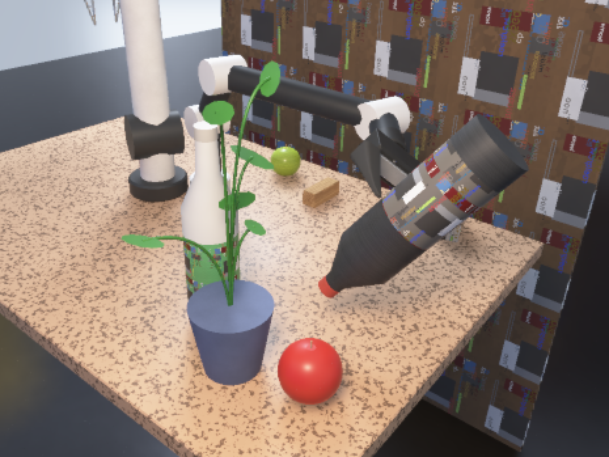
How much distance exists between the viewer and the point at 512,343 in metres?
1.586

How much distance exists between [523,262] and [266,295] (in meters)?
0.508

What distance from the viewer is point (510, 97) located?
133.4 centimetres

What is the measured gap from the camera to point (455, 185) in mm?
685

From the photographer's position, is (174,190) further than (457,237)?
Yes

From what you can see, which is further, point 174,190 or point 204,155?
point 174,190

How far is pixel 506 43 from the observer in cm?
129.3

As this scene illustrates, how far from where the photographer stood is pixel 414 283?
98.0 cm

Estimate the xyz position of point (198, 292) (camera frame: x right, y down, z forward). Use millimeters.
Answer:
(-137, 83, 777)

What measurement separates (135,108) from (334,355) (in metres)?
0.664

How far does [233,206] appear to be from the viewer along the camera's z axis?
2.271ft

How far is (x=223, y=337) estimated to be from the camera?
0.714 m

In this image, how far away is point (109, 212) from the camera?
115.6 cm

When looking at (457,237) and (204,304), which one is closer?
(204,304)

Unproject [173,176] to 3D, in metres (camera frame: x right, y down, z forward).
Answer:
(-0.269, -0.107, 1.222)

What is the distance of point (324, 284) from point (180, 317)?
0.226 meters

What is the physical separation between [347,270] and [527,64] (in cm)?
77.8
